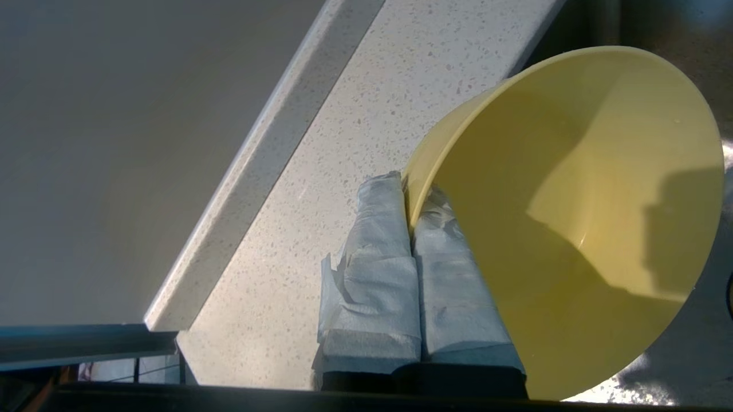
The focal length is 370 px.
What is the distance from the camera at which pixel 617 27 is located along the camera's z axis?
0.336m
